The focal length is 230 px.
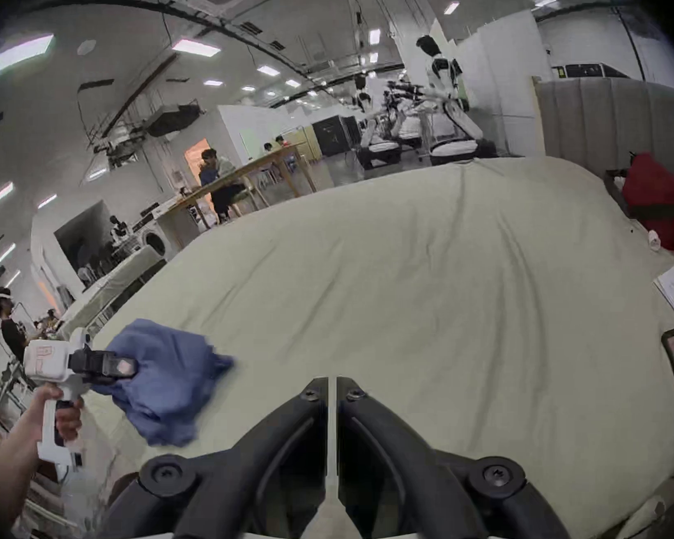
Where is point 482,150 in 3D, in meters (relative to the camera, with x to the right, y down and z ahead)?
(1.418, -1.177, 1.804)

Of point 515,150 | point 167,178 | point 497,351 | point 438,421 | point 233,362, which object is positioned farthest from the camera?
point 167,178

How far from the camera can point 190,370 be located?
0.836ft

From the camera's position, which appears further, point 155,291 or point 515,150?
point 515,150

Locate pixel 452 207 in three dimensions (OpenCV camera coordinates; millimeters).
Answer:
(272, -149, 497)

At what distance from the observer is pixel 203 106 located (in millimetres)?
5662

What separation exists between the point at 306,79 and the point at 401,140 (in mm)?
5007

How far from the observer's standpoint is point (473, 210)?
1.490 feet

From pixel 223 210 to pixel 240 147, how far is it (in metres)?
4.623

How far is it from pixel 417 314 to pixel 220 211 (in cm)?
317.0

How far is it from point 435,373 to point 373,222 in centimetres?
41.6

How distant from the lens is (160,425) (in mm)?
190

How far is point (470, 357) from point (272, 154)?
6.241 ft

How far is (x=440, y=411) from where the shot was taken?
0.170 m

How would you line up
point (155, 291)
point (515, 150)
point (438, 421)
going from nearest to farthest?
point (438, 421) < point (155, 291) < point (515, 150)

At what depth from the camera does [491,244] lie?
33.9 cm

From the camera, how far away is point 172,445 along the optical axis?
7.55 inches

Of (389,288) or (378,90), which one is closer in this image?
(389,288)

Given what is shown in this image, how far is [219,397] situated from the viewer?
25.0 centimetres

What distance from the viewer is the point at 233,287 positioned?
19.94 inches

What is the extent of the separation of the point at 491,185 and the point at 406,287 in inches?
19.17

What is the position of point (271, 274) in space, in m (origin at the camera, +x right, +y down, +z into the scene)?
(-0.141, 0.011, 0.492)

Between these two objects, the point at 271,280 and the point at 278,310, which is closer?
the point at 278,310
